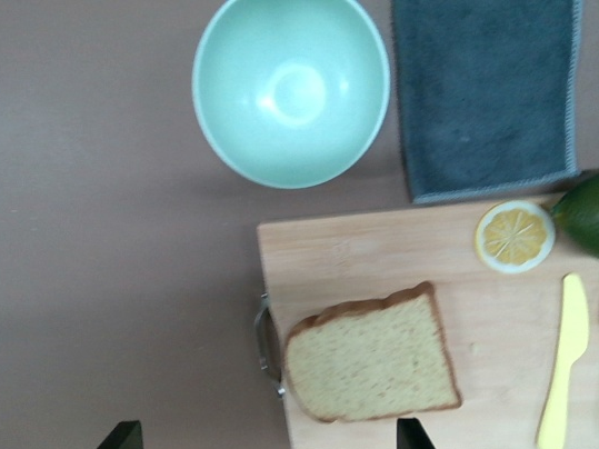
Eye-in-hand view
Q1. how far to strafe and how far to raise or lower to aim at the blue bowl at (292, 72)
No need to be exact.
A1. 7 mm right, then 188 mm up

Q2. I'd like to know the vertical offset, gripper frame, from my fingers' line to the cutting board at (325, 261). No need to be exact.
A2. 41 mm up

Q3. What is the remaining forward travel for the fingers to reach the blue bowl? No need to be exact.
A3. approx. 183 mm

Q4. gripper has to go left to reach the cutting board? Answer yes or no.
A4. no

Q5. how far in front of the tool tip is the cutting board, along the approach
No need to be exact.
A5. approx. 210 mm

